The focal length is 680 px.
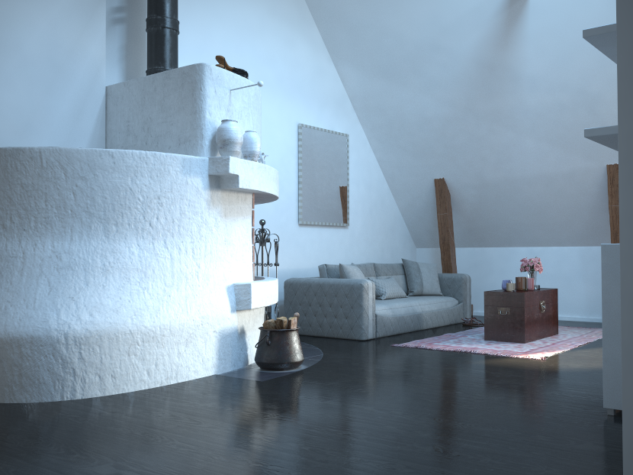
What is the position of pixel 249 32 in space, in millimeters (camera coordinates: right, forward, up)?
(-734, 7402, 2233)

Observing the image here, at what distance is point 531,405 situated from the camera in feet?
12.6

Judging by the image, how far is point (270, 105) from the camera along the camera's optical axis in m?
7.64

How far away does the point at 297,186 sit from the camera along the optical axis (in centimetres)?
798

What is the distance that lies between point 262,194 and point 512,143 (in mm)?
3746

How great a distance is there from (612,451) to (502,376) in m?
1.84

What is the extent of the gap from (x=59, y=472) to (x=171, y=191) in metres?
2.43

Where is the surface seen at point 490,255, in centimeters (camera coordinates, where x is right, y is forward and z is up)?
(241, 930, -25)

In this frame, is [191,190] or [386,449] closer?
[386,449]

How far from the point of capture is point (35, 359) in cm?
408

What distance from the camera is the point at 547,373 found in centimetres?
487

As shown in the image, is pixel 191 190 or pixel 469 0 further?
pixel 469 0

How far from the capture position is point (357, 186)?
8.91 meters

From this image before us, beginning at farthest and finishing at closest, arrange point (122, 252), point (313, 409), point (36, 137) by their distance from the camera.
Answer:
point (36, 137) > point (122, 252) > point (313, 409)

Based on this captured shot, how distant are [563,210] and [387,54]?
114 inches

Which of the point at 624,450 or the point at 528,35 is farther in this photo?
the point at 528,35

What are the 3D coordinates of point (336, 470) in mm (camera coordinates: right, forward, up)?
(82, 2738, -941)

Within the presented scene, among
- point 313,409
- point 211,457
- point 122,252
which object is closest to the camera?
point 211,457

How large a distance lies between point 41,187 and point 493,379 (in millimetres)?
3306

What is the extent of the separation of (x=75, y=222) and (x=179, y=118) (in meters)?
1.18

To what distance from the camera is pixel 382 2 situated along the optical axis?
7.65m

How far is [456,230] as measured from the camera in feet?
30.9

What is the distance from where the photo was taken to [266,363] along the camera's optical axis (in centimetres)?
509
